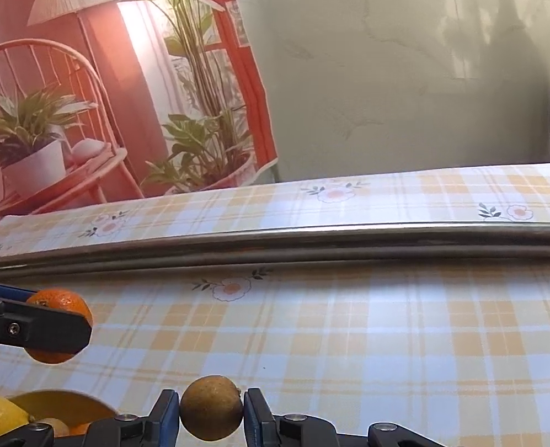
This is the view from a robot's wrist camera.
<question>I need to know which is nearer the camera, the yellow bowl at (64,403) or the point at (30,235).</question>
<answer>The yellow bowl at (64,403)</answer>
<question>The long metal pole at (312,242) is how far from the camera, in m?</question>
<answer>Around 0.313 metres</answer>
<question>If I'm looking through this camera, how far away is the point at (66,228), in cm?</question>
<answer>Around 50.2 centimetres</answer>
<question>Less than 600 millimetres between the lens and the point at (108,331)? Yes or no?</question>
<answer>Yes</answer>
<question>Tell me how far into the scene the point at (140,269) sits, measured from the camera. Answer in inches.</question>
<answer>Around 14.1 inches</answer>
